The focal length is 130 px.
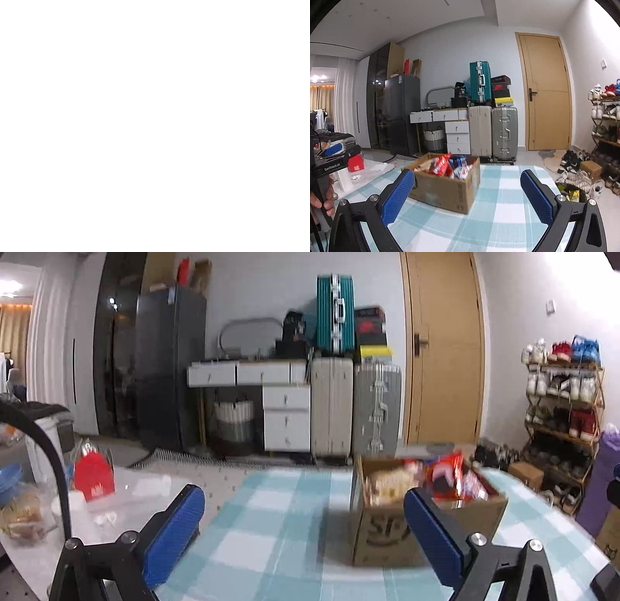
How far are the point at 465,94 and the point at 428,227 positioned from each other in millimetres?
1981

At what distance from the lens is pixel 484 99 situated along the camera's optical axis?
195.1 centimetres

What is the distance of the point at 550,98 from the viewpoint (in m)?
2.068

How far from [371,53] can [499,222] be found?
14.657 feet

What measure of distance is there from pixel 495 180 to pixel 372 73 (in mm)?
3813

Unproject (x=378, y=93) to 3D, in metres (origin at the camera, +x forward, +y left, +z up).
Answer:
(2.643, 2.161, 0.838)

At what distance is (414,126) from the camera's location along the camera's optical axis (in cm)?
247.9

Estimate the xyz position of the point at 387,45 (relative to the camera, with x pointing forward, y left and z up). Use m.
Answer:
(2.419, 1.995, 2.143)

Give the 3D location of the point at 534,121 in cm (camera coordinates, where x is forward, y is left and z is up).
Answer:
(219.7, -130.5, 10.6)

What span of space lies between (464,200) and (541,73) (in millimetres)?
2620

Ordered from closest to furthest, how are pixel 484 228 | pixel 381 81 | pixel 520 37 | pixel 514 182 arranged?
pixel 484 228 → pixel 514 182 → pixel 520 37 → pixel 381 81

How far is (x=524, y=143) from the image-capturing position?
228.6 cm

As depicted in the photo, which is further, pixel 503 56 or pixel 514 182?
pixel 503 56

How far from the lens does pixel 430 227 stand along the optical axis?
25.7cm

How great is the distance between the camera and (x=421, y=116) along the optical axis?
86.53 inches

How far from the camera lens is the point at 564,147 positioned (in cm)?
205.9

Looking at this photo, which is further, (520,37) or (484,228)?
(520,37)

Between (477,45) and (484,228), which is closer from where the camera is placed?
(484,228)

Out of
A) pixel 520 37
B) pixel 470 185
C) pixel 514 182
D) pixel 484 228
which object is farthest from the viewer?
pixel 520 37

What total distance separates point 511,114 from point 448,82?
1.494m

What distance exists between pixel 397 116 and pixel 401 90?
0.553 meters

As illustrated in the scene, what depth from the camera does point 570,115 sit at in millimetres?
1968

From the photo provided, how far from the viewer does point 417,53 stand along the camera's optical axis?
2744mm
